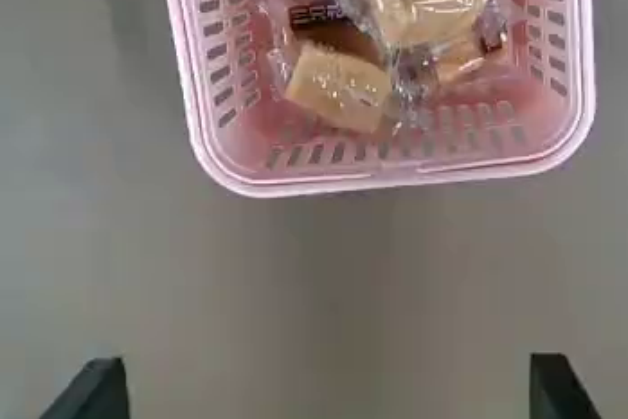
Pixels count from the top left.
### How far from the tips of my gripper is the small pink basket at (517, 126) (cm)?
38.4

